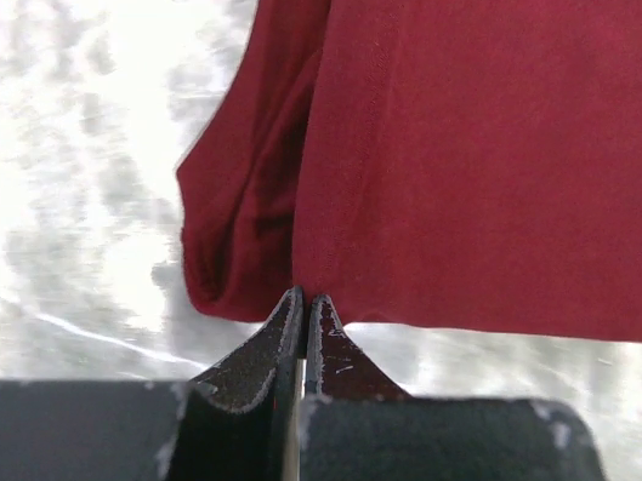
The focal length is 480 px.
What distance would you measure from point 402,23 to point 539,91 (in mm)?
70

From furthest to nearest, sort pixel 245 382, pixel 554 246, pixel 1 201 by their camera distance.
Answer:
pixel 554 246 → pixel 1 201 → pixel 245 382

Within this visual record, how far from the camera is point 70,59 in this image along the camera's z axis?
0.174 metres

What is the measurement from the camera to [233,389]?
0.075 meters

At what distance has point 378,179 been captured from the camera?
0.192m

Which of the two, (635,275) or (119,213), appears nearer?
(119,213)

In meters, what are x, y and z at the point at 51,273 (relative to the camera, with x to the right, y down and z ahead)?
(-0.099, 0.012, 0.175)

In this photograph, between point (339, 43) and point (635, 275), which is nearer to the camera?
point (339, 43)

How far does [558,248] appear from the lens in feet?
0.702

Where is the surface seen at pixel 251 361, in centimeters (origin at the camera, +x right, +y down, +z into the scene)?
(-1.3, 2.3, 9.0)

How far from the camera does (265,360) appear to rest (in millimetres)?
91

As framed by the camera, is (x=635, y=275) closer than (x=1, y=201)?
No

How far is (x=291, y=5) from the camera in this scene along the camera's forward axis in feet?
0.597

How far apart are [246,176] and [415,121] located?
7.3 centimetres

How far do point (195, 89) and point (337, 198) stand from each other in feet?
0.227

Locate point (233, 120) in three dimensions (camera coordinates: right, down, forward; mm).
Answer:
(-34, -46, 185)

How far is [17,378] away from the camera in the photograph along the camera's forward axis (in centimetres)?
17.3

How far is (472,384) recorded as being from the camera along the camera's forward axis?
0.217m

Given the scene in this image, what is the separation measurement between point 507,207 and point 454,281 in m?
0.040

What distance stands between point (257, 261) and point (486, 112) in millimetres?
115

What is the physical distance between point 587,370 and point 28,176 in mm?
262

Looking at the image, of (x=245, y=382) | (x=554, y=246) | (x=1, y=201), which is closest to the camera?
(x=245, y=382)

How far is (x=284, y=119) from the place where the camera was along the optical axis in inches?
7.17
